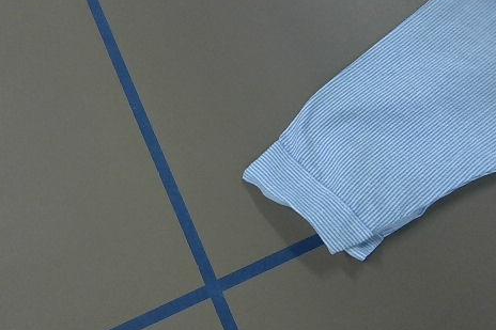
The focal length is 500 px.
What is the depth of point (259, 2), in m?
0.445
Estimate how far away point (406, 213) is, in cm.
37.9
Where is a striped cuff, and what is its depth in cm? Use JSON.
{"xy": [277, 172], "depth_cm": 39.6}
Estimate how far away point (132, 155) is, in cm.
41.6
